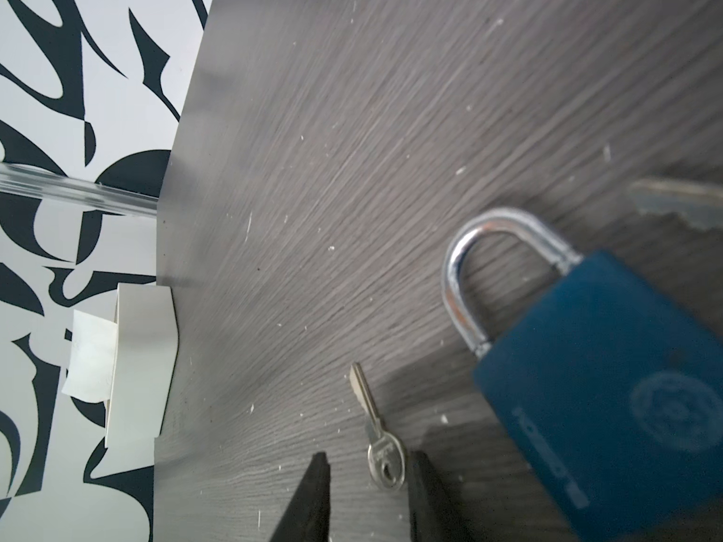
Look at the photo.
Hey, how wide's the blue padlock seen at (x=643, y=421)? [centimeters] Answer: 3.6 cm
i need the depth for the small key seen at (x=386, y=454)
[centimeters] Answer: 10.9 cm
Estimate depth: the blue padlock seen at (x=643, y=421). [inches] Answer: 1.9 in
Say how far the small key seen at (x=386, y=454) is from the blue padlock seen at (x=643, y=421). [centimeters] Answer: 7.8 cm
